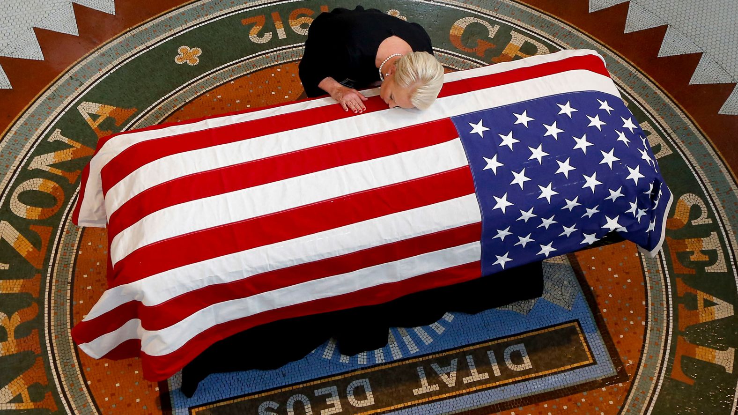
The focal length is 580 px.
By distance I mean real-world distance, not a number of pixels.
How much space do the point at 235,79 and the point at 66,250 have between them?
1691 mm

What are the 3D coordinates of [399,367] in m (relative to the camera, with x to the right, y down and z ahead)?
(0.19, 1.00, 3.60)

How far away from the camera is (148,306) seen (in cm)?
258

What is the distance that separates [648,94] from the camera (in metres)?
4.49

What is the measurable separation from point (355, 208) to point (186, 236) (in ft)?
2.61

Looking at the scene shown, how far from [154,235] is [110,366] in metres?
1.37

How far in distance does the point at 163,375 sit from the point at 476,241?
1.65 m

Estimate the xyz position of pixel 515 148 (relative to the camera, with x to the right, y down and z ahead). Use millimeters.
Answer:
(754, -303, 2967)

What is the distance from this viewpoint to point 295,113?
3064 mm

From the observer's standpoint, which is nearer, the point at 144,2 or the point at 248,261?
the point at 248,261

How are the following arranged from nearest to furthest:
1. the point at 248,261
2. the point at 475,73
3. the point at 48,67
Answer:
the point at 248,261, the point at 475,73, the point at 48,67

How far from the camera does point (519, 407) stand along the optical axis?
3535mm

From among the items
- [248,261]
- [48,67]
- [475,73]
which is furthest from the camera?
[48,67]

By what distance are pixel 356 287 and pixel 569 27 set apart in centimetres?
311

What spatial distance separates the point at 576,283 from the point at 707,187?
4.27ft

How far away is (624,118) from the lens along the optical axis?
3.19m

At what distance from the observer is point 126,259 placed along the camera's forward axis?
2635 millimetres

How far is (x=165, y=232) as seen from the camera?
8.64ft

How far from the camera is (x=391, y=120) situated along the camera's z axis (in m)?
3.00

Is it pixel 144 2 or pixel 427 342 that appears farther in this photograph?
pixel 144 2

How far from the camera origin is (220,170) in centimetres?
280

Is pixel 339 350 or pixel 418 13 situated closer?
pixel 339 350

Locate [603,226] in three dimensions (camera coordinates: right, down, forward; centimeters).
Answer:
(124, 10, 304)
